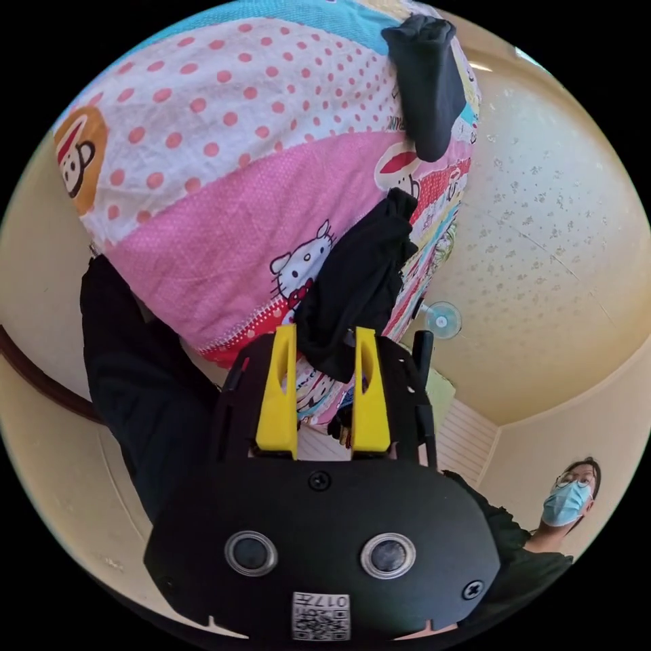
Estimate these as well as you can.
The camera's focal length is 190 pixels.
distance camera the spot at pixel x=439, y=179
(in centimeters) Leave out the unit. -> 35.3
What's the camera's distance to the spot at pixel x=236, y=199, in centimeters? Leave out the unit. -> 7.6
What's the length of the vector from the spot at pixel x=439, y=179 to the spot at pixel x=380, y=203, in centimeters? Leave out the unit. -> 36.1
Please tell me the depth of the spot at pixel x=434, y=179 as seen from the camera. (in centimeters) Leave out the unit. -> 32.4
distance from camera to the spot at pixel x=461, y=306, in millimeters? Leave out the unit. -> 1445
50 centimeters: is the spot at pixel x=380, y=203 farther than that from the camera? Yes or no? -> No
